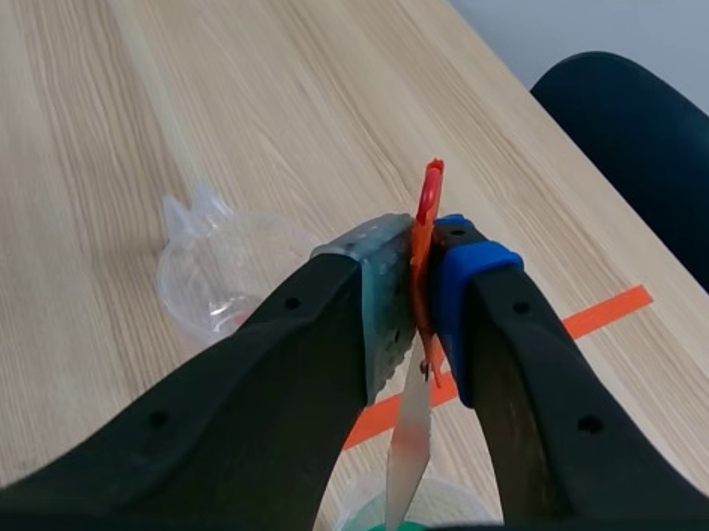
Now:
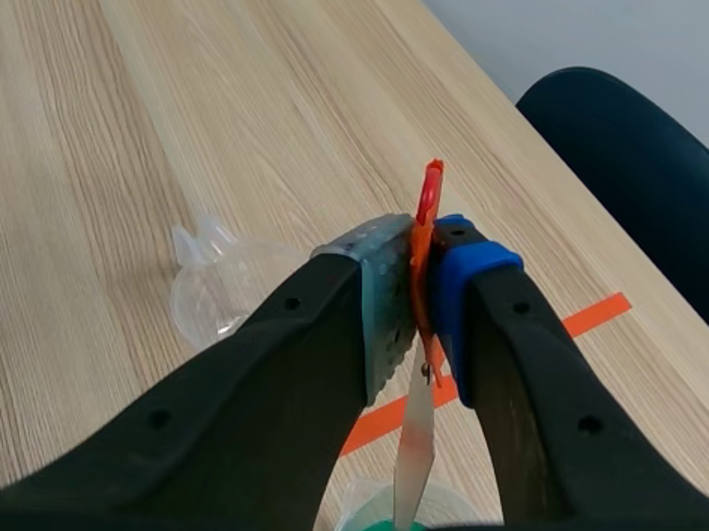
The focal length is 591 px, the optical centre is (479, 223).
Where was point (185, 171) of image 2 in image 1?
[181, 146]
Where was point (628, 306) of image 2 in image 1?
[649, 300]
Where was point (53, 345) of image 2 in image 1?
[30, 324]
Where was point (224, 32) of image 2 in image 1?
[227, 7]
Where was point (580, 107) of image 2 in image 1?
[598, 93]
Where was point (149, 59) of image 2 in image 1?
[147, 31]
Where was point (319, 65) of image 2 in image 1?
[325, 43]
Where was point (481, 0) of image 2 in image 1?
out of view
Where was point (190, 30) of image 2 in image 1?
[191, 4]
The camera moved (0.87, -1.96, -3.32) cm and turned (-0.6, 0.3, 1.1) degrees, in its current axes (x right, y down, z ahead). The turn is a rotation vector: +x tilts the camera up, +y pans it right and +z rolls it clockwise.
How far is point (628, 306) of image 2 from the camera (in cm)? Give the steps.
Same point in image 1: (649, 300)
Lens distortion: small
Corrected for the turn = (649, 300) rotated by (0.6, -0.3, -1.1) degrees = (647, 290)
Shift in x = 647 - 628 = 19 px
Pixels from centre = 647 - 479 = 168 px
Depth = (focal length * move right - pixels from centre * move ahead) / shift = (591 * 0.87 - 168 * (-3.32)) / 19 = (514.17 - (-557.76)) / 19 = 1071.93 / 19 = 56.4 cm
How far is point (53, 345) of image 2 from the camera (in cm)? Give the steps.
Same point in image 1: (30, 324)
Lens distortion: too large to triangulate
Depth by eye ≈ 40.3 cm
